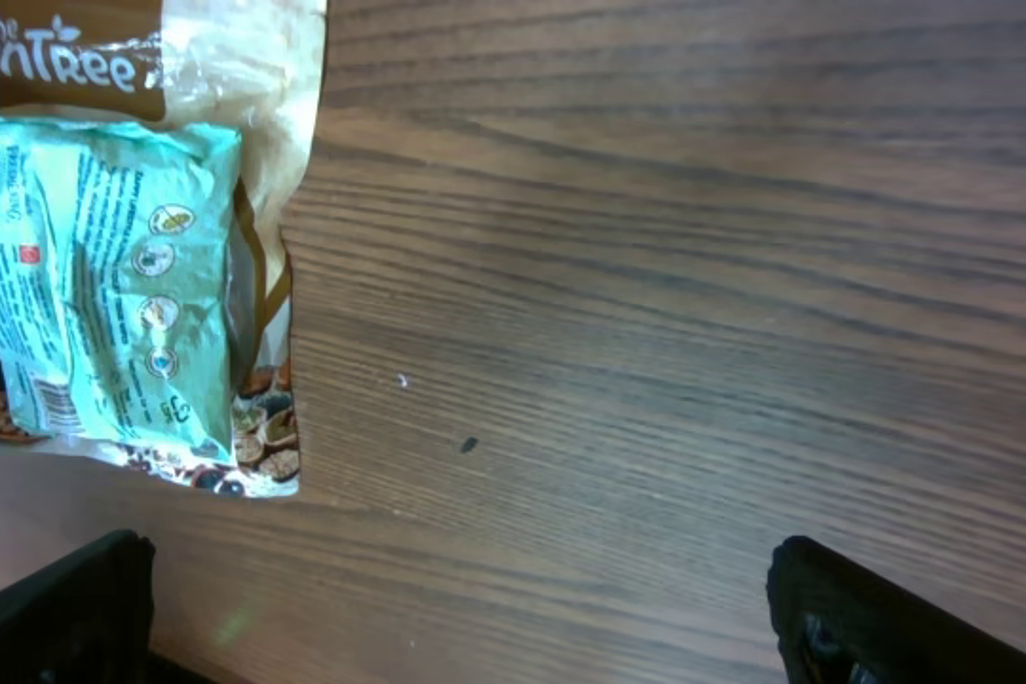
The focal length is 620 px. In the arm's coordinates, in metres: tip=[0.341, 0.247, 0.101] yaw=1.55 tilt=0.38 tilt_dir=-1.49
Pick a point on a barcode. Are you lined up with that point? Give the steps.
Barcode: pixel (56, 396)
Going straight down, the gripper lands at: (611, 308)
Error right in the picture ≈ -0.165 m
Error up in the picture ≈ -0.034 m
Picture right, in the arm's axes = (cos(yaw), sin(yaw)) = (cos(1.55), sin(1.55)) = (0.021, 1.000)
Picture up, in the arm's axes = (-sin(yaw), cos(yaw)) = (-1.000, 0.021)
Move = error right * picture right + error up * picture up = -0.165 * (0.021, 1.000) + (-0.034) * (-1.000, 0.021) = (0.031, -0.166) m
Target = tip + move = (0.341, 0.247) + (0.031, -0.166) = (0.372, 0.081) m
Distance to move = sqrt(0.031^2 + (-0.166)^2) = 0.169 m
Lined up (within 0.02 m)? 0.169 >= 0.02, so no
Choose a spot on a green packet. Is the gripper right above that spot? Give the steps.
Green packet: pixel (94, 198)
Going straight down, the gripper lands at: (611, 308)
Error right in the picture ≈ -0.133 m
Error up in the picture ≈ 0.032 m
Picture right, in the arm's axes = (cos(yaw), sin(yaw)) = (cos(1.55), sin(1.55)) = (0.021, 1.000)
Picture up, in the arm's axes = (-sin(yaw), cos(yaw)) = (-1.000, 0.021)
Move = error right * picture right + error up * picture up = -0.133 * (0.021, 1.000) + 0.032 * (-1.000, 0.021) = (-0.035, -0.132) m
Target = tip + move = (0.341, 0.247) + (-0.035, -0.132) = (0.306, 0.115) m
Distance to move = sqrt((-0.035)^2 + (-0.132)^2) = 0.137 m
Lined up (within 0.02 m)? 0.137 >= 0.02, so no
